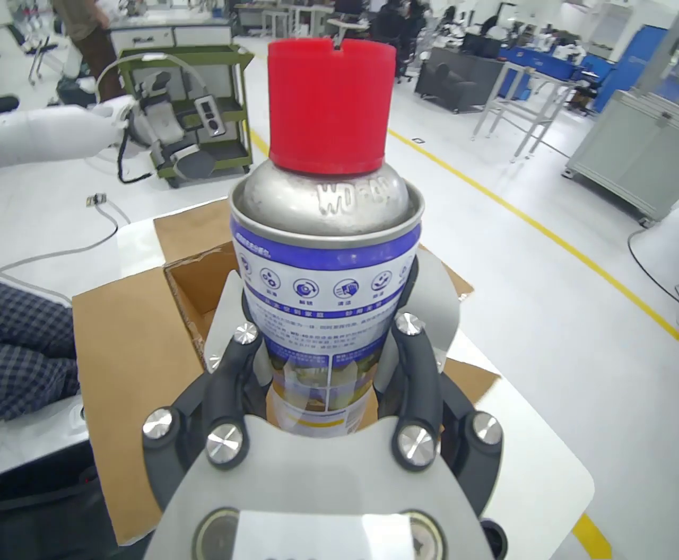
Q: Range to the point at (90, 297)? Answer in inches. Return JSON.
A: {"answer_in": 13.0}
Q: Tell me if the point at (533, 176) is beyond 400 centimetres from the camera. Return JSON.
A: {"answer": false}
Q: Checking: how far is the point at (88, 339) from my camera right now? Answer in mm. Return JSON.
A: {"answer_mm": 293}
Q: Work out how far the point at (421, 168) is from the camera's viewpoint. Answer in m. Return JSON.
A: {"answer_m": 2.269}
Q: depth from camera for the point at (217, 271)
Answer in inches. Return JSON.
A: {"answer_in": 17.7}
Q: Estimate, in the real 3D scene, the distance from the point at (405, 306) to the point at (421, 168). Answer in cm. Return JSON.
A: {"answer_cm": 249.7}
